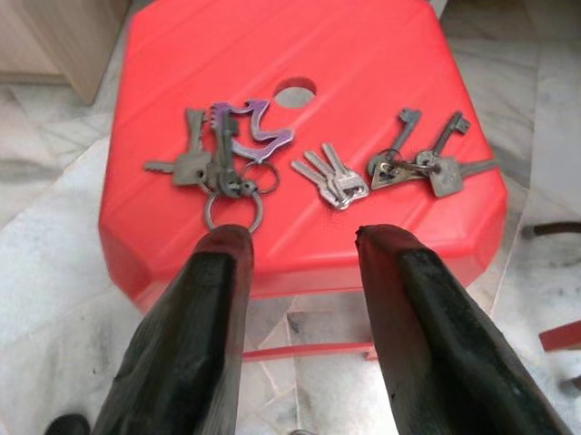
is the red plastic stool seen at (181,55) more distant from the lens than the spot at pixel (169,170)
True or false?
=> true
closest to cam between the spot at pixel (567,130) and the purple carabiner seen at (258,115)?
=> The purple carabiner seen at (258,115), by the look of it.
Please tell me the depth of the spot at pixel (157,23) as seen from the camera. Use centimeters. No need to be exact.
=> Roughly 29 centimeters.
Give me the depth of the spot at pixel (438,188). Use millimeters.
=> Looks like 219 millimeters.
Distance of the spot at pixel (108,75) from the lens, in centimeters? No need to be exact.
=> About 85 centimeters from the camera.
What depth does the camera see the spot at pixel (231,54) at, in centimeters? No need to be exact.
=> Roughly 28 centimeters.
